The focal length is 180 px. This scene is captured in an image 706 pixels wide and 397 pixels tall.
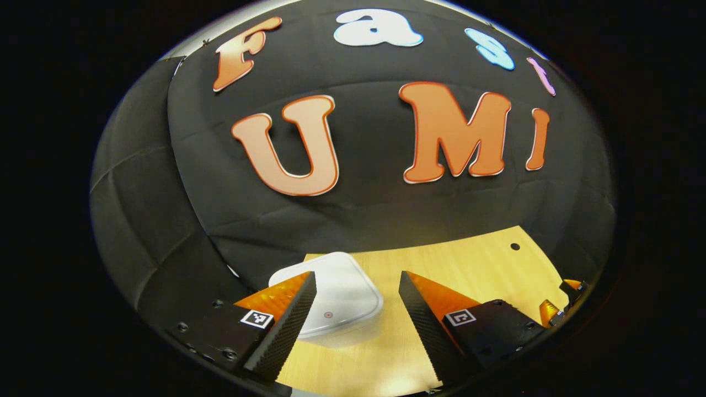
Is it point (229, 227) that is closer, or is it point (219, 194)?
point (219, 194)

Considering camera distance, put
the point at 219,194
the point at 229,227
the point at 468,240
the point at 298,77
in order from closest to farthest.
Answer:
1. the point at 298,77
2. the point at 219,194
3. the point at 229,227
4. the point at 468,240

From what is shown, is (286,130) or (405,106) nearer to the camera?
(405,106)

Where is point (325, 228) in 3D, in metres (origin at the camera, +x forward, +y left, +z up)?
(0.636, 0.103, -0.106)

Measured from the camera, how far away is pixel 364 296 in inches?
11.03

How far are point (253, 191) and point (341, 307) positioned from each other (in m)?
0.499

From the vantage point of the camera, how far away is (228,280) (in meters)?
0.590

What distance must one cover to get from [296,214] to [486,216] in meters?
0.778

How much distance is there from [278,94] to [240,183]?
14.22 inches

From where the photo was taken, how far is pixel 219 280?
535 millimetres

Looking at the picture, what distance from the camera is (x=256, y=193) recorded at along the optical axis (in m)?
0.548

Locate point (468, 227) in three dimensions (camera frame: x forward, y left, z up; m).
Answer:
(0.647, -0.499, -0.123)

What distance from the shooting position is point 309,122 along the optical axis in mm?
398

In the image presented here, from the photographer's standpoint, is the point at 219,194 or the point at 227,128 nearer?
the point at 227,128

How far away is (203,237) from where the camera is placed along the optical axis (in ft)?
1.743

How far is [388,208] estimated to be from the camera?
1.887 ft

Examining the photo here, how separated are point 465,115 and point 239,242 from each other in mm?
988

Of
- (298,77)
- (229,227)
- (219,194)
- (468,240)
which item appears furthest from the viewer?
(468,240)

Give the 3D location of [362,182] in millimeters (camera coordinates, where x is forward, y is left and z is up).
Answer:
(514, -24, 69)

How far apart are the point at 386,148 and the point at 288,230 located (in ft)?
1.595

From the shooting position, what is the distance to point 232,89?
1.132 feet

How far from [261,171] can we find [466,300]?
58.9 cm

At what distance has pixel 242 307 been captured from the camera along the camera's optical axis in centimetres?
6.8
